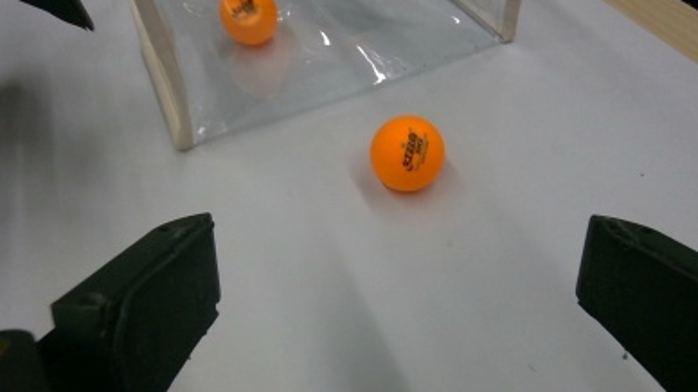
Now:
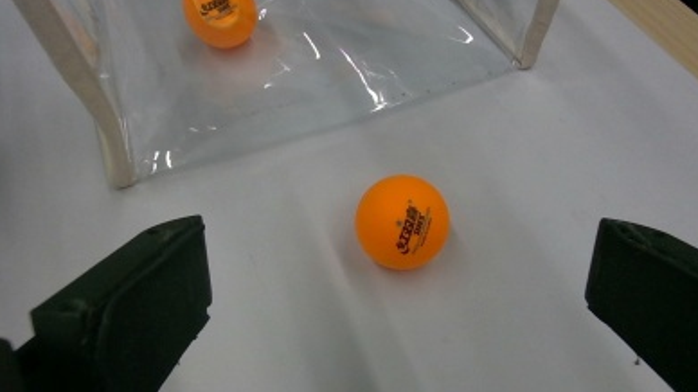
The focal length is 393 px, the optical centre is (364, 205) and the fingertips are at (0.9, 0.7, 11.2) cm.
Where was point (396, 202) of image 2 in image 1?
[400, 131]
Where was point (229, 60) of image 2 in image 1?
[257, 53]
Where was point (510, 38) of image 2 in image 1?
[491, 18]
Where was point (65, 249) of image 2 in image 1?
[144, 197]
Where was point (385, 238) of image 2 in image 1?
[393, 160]
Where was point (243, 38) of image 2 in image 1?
[267, 35]
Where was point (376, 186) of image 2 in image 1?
[384, 125]
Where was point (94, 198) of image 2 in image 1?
[164, 159]
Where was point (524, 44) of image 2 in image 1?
[502, 20]
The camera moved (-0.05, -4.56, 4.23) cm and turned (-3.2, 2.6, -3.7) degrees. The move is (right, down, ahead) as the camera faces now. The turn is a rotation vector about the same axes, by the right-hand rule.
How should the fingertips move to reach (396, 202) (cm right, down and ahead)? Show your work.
In image 1: (400, 131)
Lens distortion: small
Corrected for the turn = (400, 131) rotated by (3.2, -2.6, 3.7) degrees = (388, 110)
Shift in y = 110 - 202 = -92 px
Pixels from centre = 110 - 205 = -95 px
Depth = (focal length * move down - pixels from centre * move ahead) / shift = (393 * (-4.56) - (-95) * 4.23) / (-92) = (-1792.08 - (-401.85)) / (-92) = -1390.23 / (-92) = 15.1 cm
Right of the camera = (x - centre x) * depth / focal length = (396 - 364) * 15.1 / 393 = 1.2 cm
Down from the camera = (y - centre y) * depth / focal length = (202 - 205) * 15.1 / 393 = -0.1 cm
From the fingertips = (right, down, depth) - fingertips = (1.2, -0.1, 15.1) - (0.9, 0.7, 11.2) = (0.3, -0.8, 3.9) cm
Is that point where the fingertips would close? no
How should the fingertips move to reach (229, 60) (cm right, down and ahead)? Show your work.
In image 1: (257, 53)
Lens distortion: small
Corrected for the turn = (257, 53) rotated by (3.2, -2.6, 3.7) degrees = (246, 17)
Shift in y = 17 - 60 = -43 px
Pixels from centre = 17 - 205 = -188 px
Depth = (focal length * move down - pixels from centre * move ahead) / shift = (393 * (-4.56) - (-188) * 4.23) / (-43) = (-1792.08 - (-795.24)) / (-43) = -996.84 / (-43) = 23.2 cm
Right of the camera = (x - centre x) * depth / focal length = (229 - 364) * 23.2 / 393 = -8.0 cm
Down from the camera = (y - centre y) * depth / focal length = (60 - 205) * 23.2 / 393 = -8.6 cm
From the fingertips = (right, down, depth) - fingertips = (-8.0, -8.6, 23.2) - (0.9, 0.7, 11.2) = (-8.9, -9.3, 12.0) cm
Is that point where the fingertips would close? no
